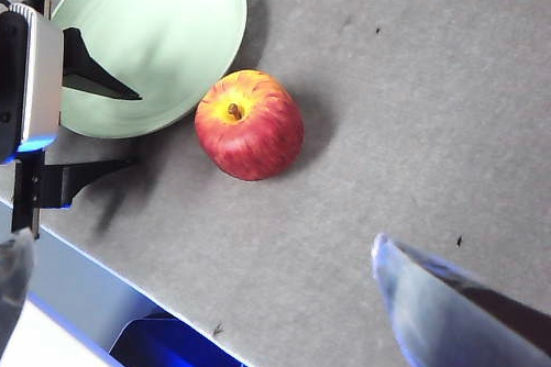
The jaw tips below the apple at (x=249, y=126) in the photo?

yes

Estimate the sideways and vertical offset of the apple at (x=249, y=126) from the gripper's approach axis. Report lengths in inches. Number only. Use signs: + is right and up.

(1.0, -1.0)

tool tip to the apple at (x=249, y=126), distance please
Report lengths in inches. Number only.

7.2

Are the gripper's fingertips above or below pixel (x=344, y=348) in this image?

above

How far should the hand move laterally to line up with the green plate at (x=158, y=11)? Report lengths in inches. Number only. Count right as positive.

-1.8

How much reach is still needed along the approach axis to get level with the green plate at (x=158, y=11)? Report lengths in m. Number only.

0.366

